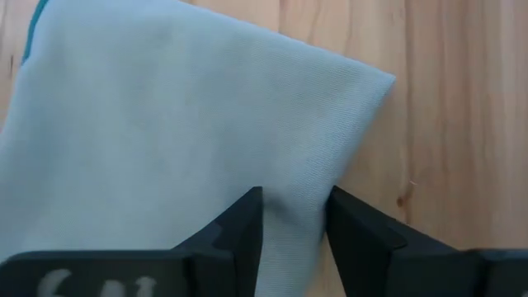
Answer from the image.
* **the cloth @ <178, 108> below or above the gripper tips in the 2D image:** above
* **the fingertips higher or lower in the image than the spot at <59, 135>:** lower
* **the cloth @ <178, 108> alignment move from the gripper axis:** 4.9 centimeters to the left and 3.3 centimeters up
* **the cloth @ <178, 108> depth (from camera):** 11.8 centimeters
